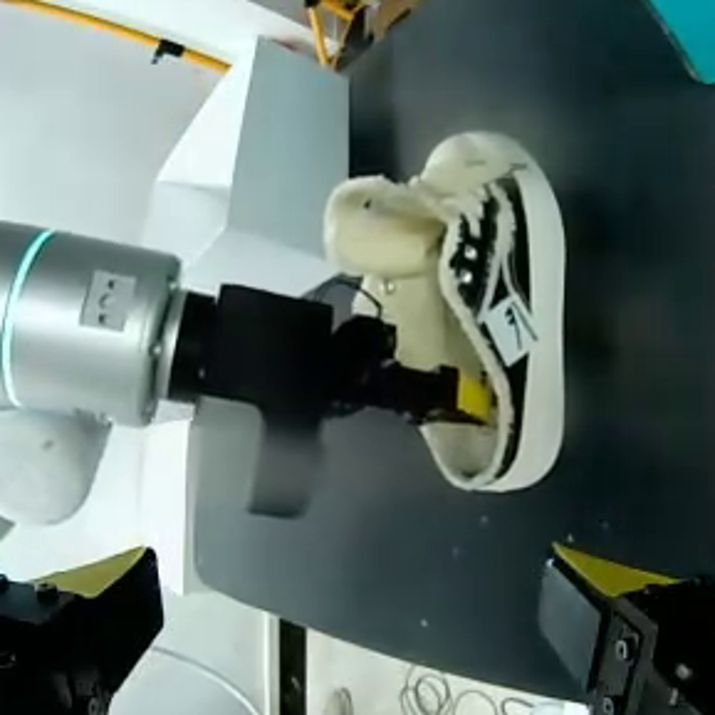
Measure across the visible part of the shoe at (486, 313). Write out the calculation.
Actual size ≈ 18.7 cm
Edge pixels: (418, 179), (558, 453)
Size in pixels = sqrt((558 - 418)^2 + (453 - 179)^2) = 308 px
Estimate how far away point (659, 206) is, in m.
0.272
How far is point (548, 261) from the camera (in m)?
0.299
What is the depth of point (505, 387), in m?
0.283
